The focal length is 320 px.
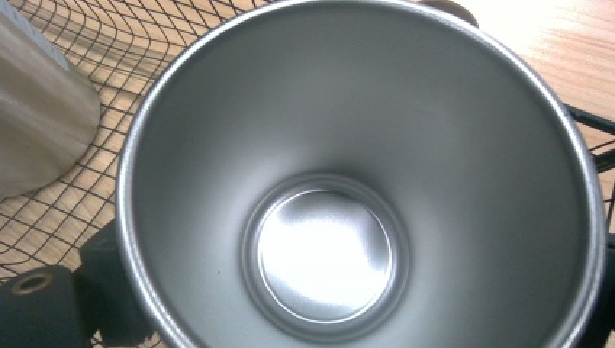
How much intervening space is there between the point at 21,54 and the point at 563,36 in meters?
0.292

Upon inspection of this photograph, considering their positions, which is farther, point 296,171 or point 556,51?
point 556,51

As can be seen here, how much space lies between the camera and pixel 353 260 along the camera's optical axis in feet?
0.411

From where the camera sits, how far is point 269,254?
126 mm

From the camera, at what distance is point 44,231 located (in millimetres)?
163

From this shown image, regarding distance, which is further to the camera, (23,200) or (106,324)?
(23,200)

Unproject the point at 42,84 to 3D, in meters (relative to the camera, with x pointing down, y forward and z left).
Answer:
(-0.041, 0.146, 0.123)

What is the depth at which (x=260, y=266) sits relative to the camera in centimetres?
12.3

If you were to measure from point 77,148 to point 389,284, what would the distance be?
0.176 metres

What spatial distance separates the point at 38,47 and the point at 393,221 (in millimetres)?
178

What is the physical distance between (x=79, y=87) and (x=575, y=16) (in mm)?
302

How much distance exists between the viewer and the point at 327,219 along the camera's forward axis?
0.132 metres

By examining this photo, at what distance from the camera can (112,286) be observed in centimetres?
6.4

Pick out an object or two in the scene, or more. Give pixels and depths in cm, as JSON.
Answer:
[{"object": "steel cup", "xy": [363, 174], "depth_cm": 12.7}]

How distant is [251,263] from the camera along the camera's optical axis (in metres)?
0.118

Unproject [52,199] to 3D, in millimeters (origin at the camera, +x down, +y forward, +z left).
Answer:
(14, 170, 138)

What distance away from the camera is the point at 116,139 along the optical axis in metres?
0.182

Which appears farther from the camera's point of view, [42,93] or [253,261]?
[42,93]
